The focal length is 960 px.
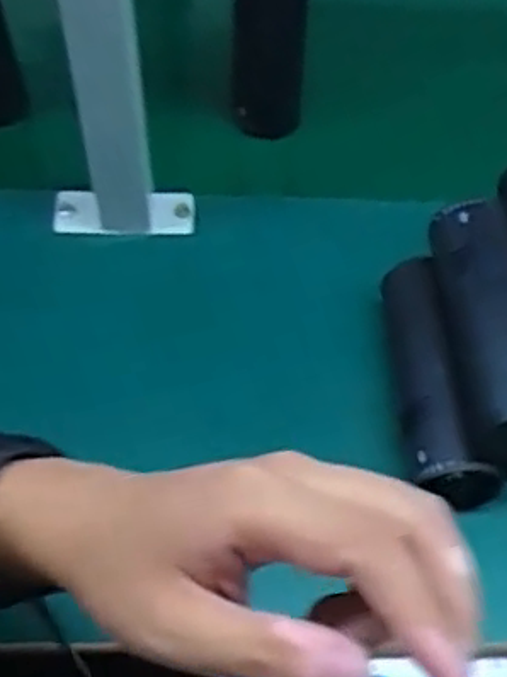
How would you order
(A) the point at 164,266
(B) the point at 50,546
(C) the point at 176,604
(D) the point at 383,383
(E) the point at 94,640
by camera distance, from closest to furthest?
(C) the point at 176,604 < (B) the point at 50,546 < (E) the point at 94,640 < (D) the point at 383,383 < (A) the point at 164,266

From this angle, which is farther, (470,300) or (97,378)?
(97,378)

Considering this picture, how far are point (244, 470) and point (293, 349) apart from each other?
35.6 cm

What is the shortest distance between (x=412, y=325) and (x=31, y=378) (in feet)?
0.82

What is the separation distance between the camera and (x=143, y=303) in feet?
2.19

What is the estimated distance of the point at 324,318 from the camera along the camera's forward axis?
0.66 metres

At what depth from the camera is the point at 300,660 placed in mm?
278

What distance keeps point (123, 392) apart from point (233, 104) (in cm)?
26.4

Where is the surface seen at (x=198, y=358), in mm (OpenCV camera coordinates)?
(-37, 14, 658)

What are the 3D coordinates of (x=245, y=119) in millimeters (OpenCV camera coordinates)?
(-5, -171, 767)

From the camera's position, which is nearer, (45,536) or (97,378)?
(45,536)

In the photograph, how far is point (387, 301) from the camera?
0.63 m

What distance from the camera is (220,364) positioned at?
2.145 ft

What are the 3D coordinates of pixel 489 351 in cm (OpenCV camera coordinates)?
(13.8, 0.7, 55.4)

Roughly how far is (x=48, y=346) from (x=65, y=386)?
0.03 metres

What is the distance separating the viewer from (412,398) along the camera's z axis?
1.950 ft

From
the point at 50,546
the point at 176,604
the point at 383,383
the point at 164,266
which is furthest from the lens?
the point at 164,266

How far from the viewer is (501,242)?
22.74 inches

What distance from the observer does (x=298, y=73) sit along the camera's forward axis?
2.473 feet

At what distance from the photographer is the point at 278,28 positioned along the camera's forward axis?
0.75 m

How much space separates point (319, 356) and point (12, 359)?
0.664ft

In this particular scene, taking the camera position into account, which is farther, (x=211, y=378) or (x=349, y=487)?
(x=211, y=378)

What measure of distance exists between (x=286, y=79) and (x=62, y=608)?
44.2 centimetres
